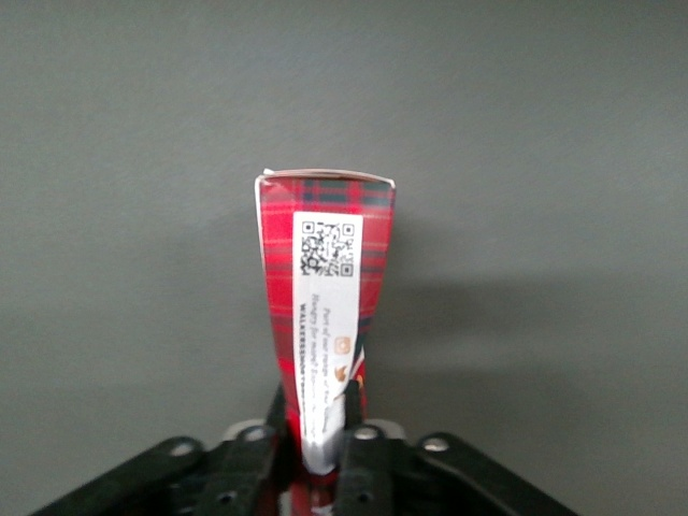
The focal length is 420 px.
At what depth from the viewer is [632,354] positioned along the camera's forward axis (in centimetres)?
23.6

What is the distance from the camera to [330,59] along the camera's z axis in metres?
0.224

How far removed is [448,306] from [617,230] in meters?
0.103

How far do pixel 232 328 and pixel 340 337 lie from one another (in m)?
0.133

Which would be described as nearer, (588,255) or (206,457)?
(206,457)

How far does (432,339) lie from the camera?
0.236 m

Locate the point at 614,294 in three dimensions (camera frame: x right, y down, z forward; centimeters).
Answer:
(15.0, 1.7, 23.3)

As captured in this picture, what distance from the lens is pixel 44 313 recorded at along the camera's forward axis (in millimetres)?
237

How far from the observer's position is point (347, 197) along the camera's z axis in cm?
11.5

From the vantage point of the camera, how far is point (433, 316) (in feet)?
0.770

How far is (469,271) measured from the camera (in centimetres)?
23.3

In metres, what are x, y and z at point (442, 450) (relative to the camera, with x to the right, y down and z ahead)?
(0.024, 0.047, 0.105)

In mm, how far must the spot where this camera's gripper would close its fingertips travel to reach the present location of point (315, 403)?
44

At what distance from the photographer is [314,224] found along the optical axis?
115 mm

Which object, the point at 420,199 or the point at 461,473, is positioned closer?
the point at 461,473

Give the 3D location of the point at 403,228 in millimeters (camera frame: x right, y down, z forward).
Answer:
(31, -19, 231)

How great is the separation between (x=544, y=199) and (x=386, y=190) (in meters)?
0.149

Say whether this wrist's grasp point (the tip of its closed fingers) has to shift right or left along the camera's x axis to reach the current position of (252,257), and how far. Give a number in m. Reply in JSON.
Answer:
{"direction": "left", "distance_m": 0.041}

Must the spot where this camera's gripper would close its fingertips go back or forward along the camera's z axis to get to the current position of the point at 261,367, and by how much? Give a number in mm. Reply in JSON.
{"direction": "forward", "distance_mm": 75}

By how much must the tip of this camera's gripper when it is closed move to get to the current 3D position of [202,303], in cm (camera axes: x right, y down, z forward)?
(-7.0, -3.0, 7.2)

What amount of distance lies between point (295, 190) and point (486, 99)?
0.159 metres

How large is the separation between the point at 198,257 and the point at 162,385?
0.078m

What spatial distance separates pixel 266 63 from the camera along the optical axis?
0.224m

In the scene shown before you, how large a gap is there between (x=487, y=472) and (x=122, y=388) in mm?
218
